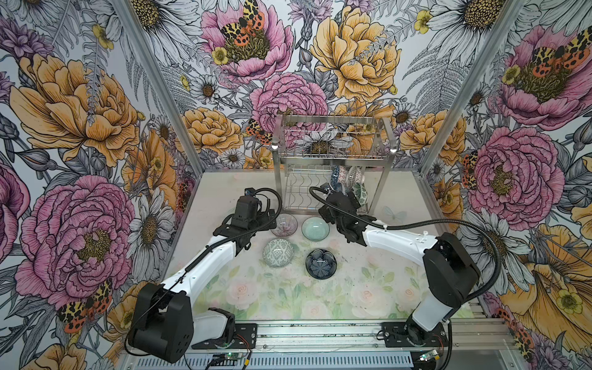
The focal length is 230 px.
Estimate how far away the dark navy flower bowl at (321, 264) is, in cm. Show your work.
Real size ≈ 11.2 cm
Endpoints: (310, 253), (332, 275)
Size in pixels = √((332 - 310)² + (275 - 253)²) = 31 px
Depth = focal length · real size / size in pixels = 230 · 11.2 / 31 = 83.1 cm
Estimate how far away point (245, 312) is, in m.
0.800
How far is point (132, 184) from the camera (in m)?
0.772
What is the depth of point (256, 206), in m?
0.681
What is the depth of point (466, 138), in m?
0.971
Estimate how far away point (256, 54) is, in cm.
84.3
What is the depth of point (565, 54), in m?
0.601
